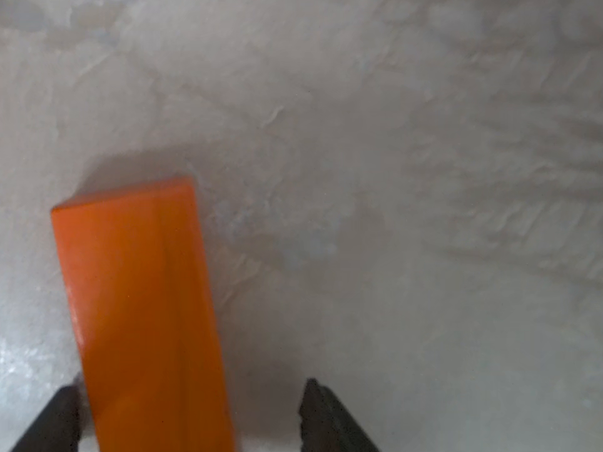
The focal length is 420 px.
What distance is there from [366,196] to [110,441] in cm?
7.5

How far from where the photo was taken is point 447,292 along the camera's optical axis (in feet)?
0.373

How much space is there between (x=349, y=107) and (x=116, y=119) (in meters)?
0.052

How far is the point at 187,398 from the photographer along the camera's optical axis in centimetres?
8.9

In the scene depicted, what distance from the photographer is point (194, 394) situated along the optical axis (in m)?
0.089

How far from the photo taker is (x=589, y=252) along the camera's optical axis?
12.0 centimetres

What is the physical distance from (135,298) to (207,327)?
1.6cm

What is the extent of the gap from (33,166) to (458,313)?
10.5 cm

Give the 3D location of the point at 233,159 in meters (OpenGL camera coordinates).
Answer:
(-0.016, 0.014, -0.094)

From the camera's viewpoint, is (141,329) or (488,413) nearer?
(141,329)

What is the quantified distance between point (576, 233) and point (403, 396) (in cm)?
5.4

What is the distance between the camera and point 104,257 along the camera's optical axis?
7.8cm

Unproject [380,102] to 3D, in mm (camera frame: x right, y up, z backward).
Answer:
(17, 26, -100)

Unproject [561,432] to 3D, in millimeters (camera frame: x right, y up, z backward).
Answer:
(61, -46, -129)

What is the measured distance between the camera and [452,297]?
4.49 inches

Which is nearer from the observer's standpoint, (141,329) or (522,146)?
(141,329)

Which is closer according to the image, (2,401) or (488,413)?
(2,401)

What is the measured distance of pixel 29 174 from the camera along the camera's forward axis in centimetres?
8.3

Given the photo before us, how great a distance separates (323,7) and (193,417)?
8.7 cm

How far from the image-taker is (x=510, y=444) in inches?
4.96

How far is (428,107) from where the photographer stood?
10.3cm
